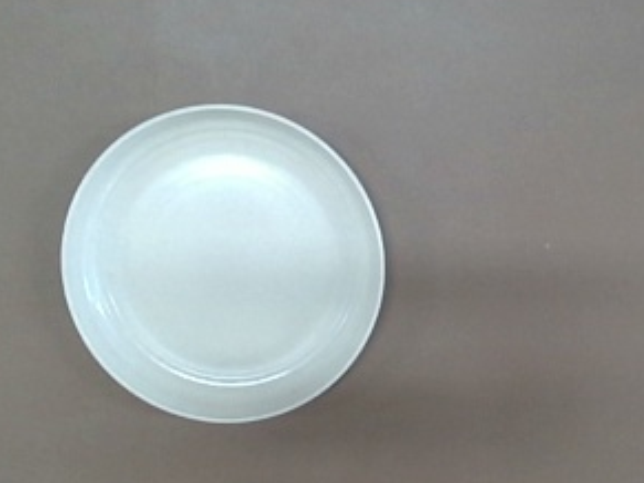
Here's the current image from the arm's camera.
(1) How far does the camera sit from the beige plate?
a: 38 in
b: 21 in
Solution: b: 21 in
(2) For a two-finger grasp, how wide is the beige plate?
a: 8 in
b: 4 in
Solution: a: 8 in
